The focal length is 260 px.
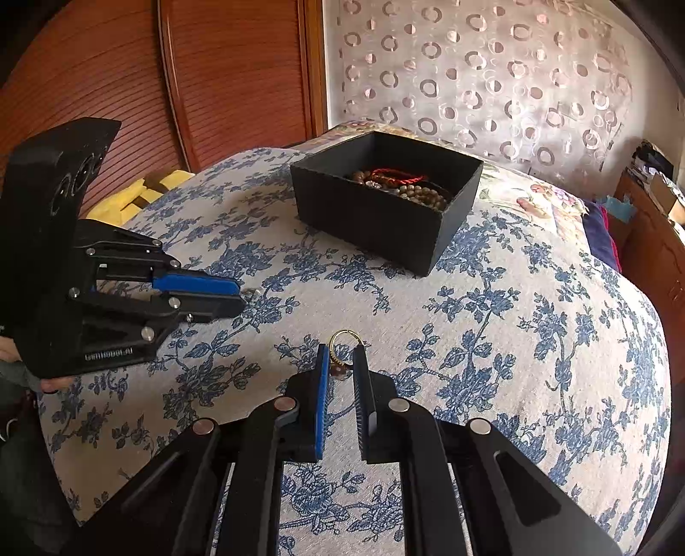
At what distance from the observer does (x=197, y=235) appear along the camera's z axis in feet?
0.783

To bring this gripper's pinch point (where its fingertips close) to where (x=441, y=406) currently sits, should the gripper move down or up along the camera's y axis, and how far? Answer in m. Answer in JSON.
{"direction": "down", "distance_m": 0.027}

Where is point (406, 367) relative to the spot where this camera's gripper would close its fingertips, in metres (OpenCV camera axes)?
(0.036, 0.008, 0.013)

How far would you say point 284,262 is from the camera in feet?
0.666

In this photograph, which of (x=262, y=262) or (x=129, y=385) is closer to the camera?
(x=129, y=385)

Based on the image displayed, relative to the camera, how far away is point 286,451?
0.066 m

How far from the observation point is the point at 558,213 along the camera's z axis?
2.542 feet

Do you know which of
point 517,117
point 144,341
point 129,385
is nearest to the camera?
point 144,341

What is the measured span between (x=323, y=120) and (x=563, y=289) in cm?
242.1

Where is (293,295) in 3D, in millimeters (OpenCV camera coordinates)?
(-33, 5, 181)

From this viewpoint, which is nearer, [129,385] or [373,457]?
[373,457]

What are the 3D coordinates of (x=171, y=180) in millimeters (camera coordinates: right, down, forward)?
(-441, -280, 538)

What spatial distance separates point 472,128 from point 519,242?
1.900m

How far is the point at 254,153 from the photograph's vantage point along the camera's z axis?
387 mm

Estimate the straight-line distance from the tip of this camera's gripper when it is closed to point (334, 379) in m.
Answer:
0.018

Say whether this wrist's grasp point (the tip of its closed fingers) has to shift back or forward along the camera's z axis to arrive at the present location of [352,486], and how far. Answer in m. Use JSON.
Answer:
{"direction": "back", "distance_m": 0.029}

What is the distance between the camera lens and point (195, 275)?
0.152 m

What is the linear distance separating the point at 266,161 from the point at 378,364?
0.340 m

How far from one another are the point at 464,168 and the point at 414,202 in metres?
0.119

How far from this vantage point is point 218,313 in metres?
0.154

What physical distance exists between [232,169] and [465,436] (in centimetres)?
41.5

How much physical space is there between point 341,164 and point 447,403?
0.226 metres

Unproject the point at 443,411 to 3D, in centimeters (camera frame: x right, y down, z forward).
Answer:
(5.5, 6.6, 12.3)

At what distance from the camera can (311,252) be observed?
0.209m

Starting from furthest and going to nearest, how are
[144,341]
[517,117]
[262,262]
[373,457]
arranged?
[517,117]
[262,262]
[144,341]
[373,457]

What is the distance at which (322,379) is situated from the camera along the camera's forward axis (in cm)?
9.4

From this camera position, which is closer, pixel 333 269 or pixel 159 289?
pixel 159 289
